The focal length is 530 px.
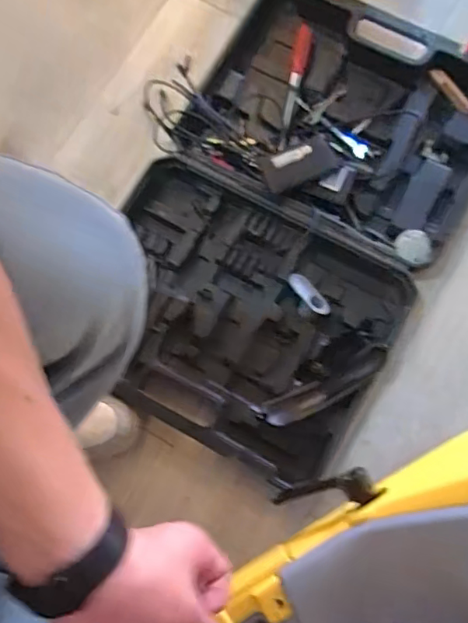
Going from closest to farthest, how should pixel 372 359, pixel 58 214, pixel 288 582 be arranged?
pixel 58 214 → pixel 288 582 → pixel 372 359

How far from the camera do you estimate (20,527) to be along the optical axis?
258 millimetres

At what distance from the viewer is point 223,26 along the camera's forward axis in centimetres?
84.8

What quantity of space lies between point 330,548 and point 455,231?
19.63 inches

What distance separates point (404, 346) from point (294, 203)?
0.784 feet

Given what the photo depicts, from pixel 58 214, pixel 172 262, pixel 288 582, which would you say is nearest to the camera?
pixel 58 214

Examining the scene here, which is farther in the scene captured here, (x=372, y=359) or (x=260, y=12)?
(x=260, y=12)

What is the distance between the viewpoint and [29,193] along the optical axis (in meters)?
0.317

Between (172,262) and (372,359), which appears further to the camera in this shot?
(172,262)

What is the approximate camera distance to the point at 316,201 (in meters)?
0.724

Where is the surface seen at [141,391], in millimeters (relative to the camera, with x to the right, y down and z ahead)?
(-116, 106, 672)

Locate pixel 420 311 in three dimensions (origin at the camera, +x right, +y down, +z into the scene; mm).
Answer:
(248, 5, 691)

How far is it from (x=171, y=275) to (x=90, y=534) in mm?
503

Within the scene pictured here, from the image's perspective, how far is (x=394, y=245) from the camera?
70.8 centimetres

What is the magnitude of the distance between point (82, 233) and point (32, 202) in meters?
0.031

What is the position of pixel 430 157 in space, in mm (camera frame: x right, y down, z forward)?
(271, -204, 743)

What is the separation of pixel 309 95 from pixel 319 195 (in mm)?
158

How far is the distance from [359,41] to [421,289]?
1.194ft

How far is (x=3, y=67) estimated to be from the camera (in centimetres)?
86.9

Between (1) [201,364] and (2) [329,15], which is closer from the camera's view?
(1) [201,364]

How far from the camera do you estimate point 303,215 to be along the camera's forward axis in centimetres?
71.9

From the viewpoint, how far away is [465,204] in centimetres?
72.4

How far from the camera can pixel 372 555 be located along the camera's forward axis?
353 millimetres
